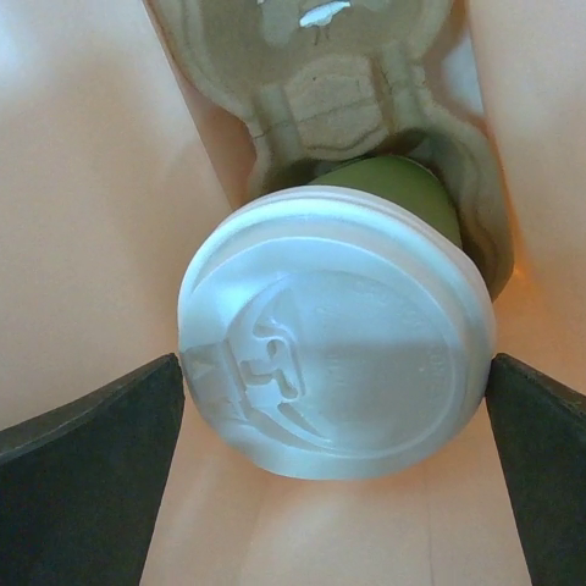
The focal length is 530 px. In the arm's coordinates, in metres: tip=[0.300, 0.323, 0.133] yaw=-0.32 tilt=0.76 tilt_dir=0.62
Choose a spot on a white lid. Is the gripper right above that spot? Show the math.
White lid: at (340, 326)
Spot straight below the gripper: (333, 363)
Gap right in the image ≈ -0.004 m
Gap up in the image ≈ 0.016 m
Image right, in the arm's axes = (cos(yaw), sin(yaw)) = (cos(-0.32), sin(-0.32)) = (0.949, -0.315)
Image up, in the arm's axes = (-sin(yaw), cos(yaw)) = (0.315, 0.949)
Move = gap right × image right + gap up × image up = -0.004 × (0.949, -0.315) + 0.016 × (0.315, 0.949) = (0.001, 0.016) m
Target = tip + move = (0.300, 0.323) + (0.001, 0.016) = (0.301, 0.339) m
Length of the move = √(0.001² + 0.016²) = 0.016 m
Lined up (within 0.02 m)? 0.016 < 0.02, so yes
